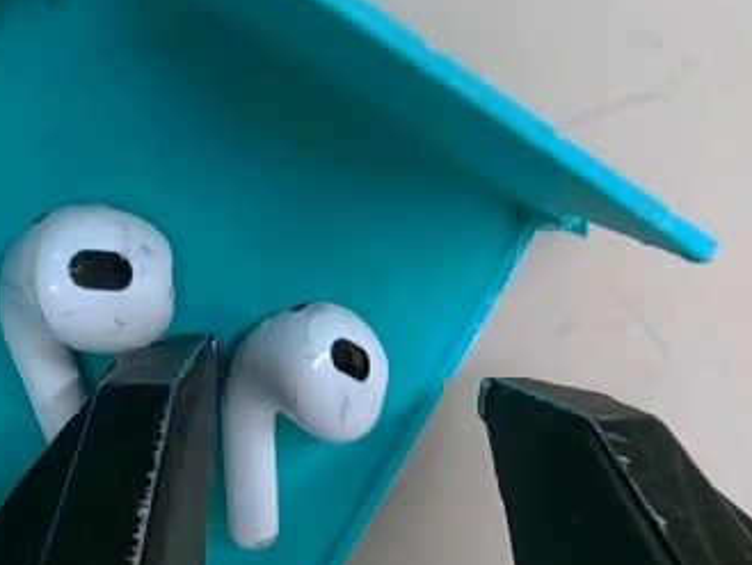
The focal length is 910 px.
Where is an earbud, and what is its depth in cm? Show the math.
Position in the image: (85, 284)
Endpoints: (14, 360), (153, 227)
Apparent size = √((153 - 14)² + (360 - 227)²) = 192 px
Actual size ≈ 2.0 cm
Depth = focal length × actual size / apparent size = 910 × 2.0 / 192 = 9.5 cm
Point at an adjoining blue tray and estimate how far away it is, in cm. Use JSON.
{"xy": [81, 33], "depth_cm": 9.1}
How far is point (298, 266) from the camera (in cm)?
10.6
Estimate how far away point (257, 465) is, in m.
0.10
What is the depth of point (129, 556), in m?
0.06
